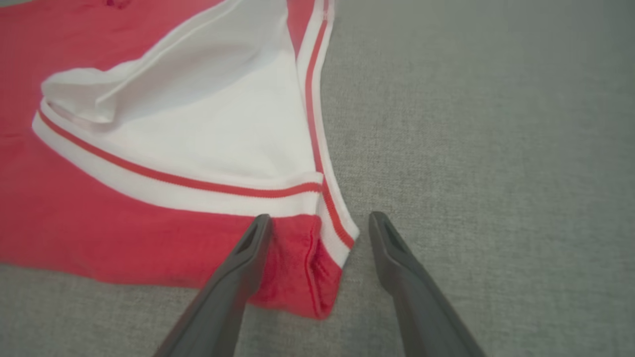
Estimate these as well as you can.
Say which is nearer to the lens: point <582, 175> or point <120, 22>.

point <582, 175>

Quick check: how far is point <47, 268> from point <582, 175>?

about 0.249m

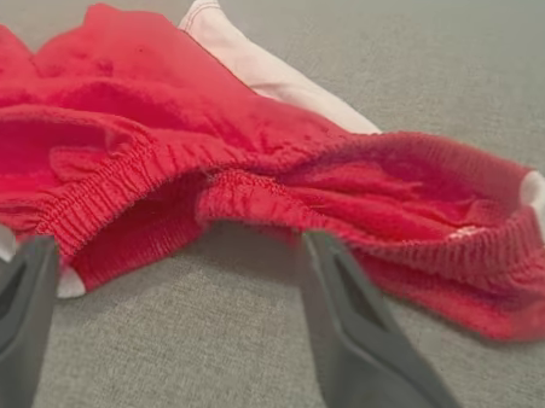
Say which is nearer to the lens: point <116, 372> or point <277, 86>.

point <116, 372>

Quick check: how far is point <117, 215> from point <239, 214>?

about 0.042m

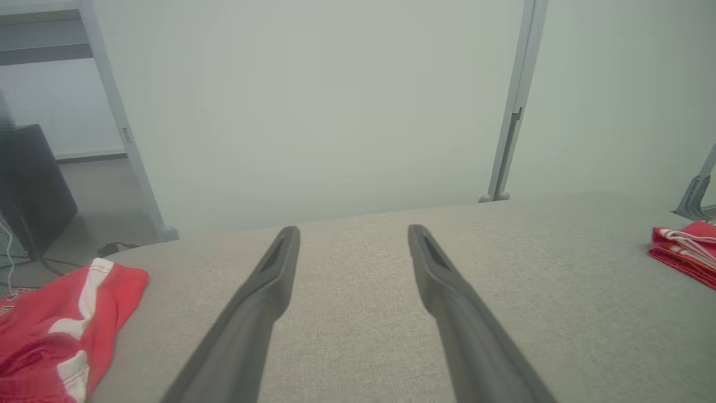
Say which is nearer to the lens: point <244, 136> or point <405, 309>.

point <405, 309>

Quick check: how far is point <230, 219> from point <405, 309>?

about 0.635m

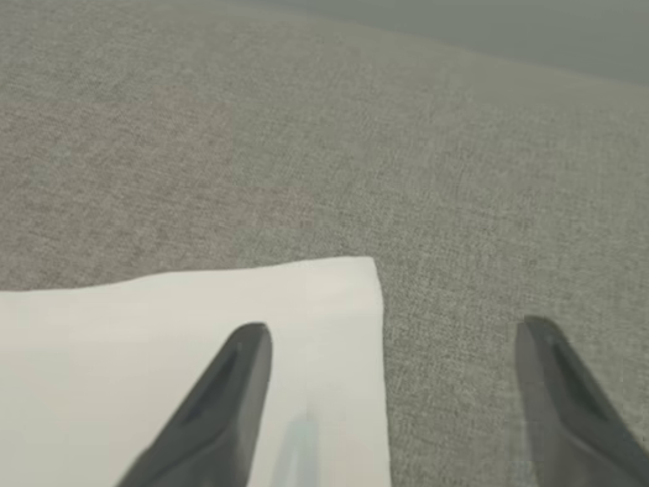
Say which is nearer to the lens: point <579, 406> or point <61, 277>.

point <579, 406>

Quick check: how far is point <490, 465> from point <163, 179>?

about 0.118m

